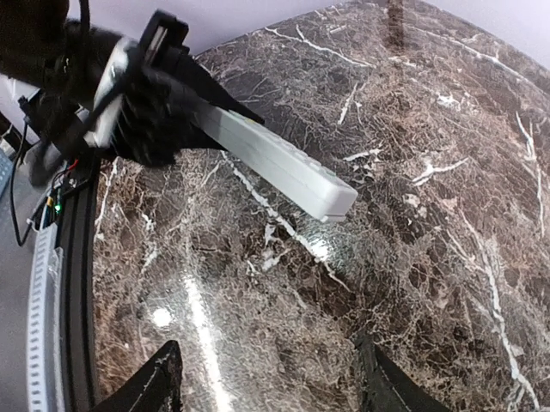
### Going 0.028 meters along the direction the fingers point: short of the white remote control at 308,184 still?
yes

### Estimate the sideways and vertical offset of the white remote control at 308,184 from the gripper's line of sight. Give it in m.
right: 0.018 meters, up: 0.040 meters

